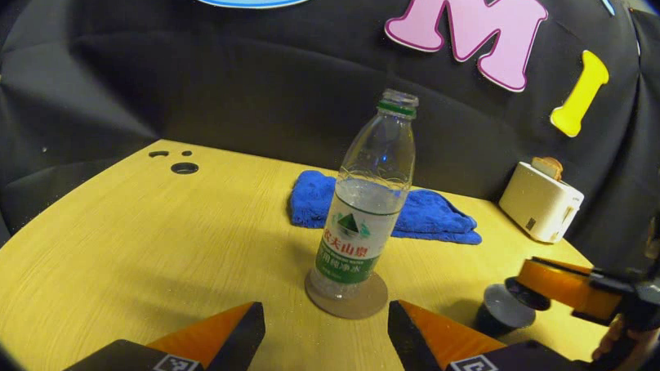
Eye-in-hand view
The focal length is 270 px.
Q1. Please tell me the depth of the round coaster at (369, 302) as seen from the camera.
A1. Roughly 27.8 cm from the viewpoint.

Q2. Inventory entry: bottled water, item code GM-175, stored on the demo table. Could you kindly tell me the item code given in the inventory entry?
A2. The item code in the entry is GM-175.

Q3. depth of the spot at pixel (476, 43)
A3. About 38.4 cm from the camera.

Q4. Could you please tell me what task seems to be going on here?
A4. A gripper seems to be reaching toward a bottle standing on a round coaster, perhaps to pick it up or having just placed it.

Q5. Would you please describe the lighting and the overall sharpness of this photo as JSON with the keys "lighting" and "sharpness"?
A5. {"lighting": "indoor, with a bright tabletop and a dark background", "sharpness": "somewhat soft"}

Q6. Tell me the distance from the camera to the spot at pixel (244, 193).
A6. About 43.1 cm.

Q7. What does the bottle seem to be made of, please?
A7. Clear plastic

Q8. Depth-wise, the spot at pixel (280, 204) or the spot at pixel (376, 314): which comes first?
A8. The nearer one is the spot at pixel (376, 314).

